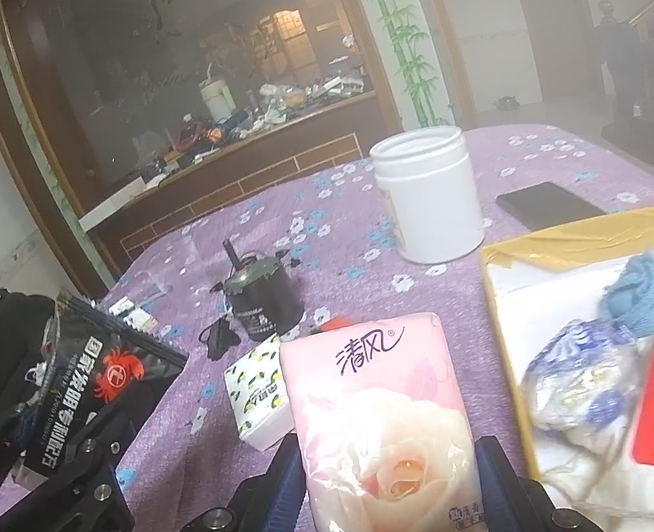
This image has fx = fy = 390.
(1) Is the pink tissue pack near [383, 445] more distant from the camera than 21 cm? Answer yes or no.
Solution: no
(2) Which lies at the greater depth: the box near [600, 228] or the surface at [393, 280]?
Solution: the surface at [393, 280]
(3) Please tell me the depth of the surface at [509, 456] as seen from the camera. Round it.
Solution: 16 cm
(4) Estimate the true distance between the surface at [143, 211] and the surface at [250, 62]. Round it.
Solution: 64 cm
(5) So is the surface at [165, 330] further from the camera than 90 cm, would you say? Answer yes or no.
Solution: no
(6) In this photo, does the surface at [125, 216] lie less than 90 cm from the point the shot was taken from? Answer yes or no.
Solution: no
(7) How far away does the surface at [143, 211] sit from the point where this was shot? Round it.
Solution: 132 cm
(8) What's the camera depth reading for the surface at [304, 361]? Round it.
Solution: 12 cm
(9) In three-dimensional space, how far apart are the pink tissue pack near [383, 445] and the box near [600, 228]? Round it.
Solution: 23 cm
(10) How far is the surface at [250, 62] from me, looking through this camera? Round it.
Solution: 125 cm
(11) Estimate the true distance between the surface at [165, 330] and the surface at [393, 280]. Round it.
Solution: 27 cm
